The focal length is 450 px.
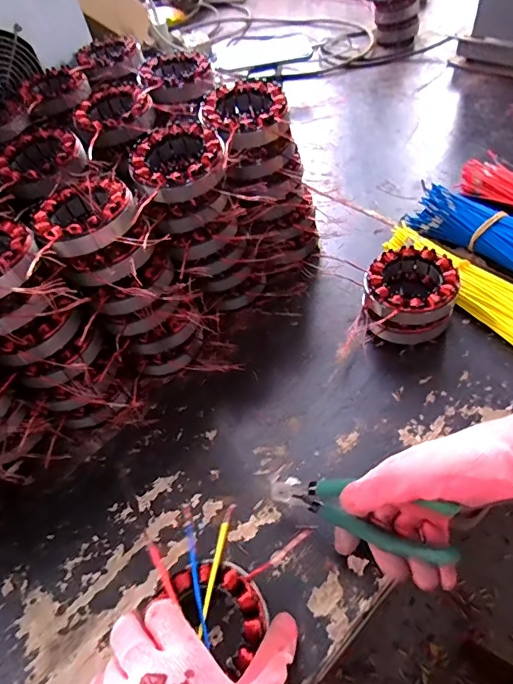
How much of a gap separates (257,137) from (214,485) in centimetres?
32.4

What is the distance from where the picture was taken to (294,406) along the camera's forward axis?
0.443 meters

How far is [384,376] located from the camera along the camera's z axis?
1.469 feet

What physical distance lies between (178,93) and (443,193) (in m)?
0.328

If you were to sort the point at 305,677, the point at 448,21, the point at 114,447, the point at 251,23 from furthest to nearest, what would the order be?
the point at 251,23 → the point at 448,21 → the point at 114,447 → the point at 305,677

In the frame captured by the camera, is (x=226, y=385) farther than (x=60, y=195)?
Yes

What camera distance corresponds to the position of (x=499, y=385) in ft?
1.392

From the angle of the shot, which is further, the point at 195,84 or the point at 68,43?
the point at 68,43

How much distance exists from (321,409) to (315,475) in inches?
2.59

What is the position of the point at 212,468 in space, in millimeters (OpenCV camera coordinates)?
(-40, 117, 417)

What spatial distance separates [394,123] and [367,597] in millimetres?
697

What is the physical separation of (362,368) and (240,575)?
8.89 inches

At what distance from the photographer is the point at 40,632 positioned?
352 mm

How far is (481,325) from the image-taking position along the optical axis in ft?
1.539

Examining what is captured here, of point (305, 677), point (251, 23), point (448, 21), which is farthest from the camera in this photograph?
point (251, 23)

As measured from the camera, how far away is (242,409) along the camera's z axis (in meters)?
0.451

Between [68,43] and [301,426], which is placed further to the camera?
[68,43]

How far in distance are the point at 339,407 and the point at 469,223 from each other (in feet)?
0.879

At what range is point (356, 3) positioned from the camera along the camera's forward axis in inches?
39.83

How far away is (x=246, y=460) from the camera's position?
41.7 centimetres

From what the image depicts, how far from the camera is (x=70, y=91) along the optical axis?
552 millimetres

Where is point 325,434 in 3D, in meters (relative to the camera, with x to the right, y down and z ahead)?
(0.064, 0.086, 0.420)

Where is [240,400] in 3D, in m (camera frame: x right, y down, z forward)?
(-0.016, 0.059, 0.457)
